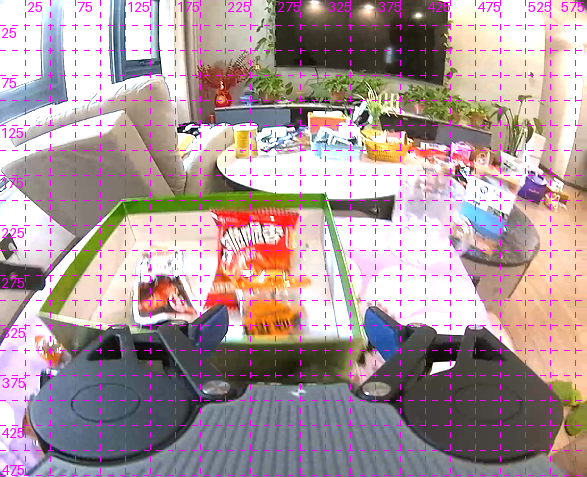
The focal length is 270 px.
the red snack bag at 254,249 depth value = 26 cm
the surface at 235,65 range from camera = 196 cm
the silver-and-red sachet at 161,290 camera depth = 25 cm
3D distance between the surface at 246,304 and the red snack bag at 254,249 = 5 cm
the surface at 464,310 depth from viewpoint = 25 cm
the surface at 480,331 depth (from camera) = 8 cm
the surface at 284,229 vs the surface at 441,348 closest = the surface at 441,348
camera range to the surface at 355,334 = 17 cm
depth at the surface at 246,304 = 23 cm
